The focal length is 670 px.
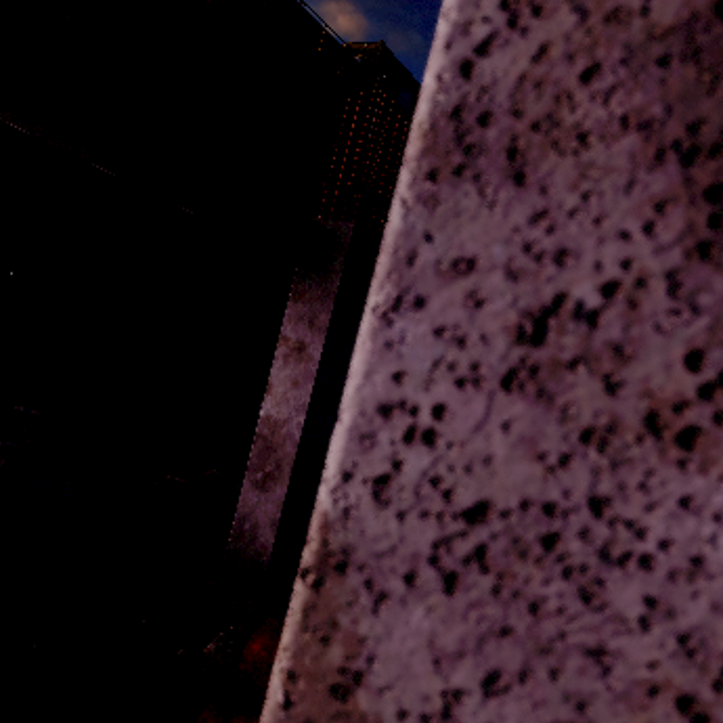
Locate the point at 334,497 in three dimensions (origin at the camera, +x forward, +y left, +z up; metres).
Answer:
(0.32, 0.01, -0.07)

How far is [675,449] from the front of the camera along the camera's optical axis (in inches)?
9.2

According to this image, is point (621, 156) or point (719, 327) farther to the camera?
point (621, 156)

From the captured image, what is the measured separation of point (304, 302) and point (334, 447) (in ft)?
22.8

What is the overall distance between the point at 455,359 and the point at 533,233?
62mm

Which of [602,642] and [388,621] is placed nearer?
[602,642]

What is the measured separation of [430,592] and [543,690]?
6 centimetres

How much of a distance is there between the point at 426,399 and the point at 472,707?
13 centimetres

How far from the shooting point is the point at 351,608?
304mm

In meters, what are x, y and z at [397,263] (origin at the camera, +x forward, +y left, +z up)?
(0.33, -0.02, 0.04)

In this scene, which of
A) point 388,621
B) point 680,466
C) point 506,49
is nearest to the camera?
point 680,466

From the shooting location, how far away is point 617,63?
281 millimetres

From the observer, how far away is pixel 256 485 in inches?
282

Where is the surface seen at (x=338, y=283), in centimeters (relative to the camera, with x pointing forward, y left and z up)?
(702, 19, 73)

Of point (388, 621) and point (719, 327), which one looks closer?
point (719, 327)

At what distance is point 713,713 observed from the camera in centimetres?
21

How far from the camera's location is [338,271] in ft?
23.1

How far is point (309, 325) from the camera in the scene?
7148 mm

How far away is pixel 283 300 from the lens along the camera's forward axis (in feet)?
43.4

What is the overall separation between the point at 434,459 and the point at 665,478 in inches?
4.0

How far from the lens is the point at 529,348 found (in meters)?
0.28

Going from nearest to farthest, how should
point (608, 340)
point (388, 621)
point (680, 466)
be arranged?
point (680, 466)
point (608, 340)
point (388, 621)

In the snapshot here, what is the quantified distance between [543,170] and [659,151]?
0.05m
